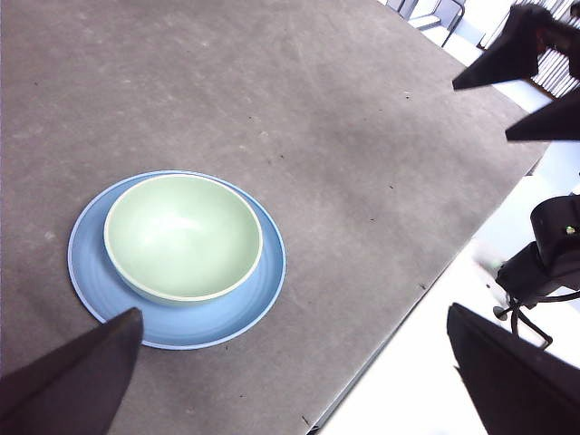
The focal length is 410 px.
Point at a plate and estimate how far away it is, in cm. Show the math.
Location: (262, 291)
Edge pixels: (83, 210), (270, 307)
Span in the image = sqrt((270 - 83)^2 + (307 - 210)^2) = 211 px
True span ≈ 20.5 cm
Depth = focal length * true span / span in the image = 410 * 20.5 / 211 = 39.8 cm
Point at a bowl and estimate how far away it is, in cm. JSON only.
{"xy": [182, 233], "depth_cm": 43.3}
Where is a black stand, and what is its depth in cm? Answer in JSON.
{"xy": [545, 262], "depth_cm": 46.8}
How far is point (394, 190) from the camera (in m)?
0.59
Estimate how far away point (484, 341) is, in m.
0.10
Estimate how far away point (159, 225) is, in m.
0.43
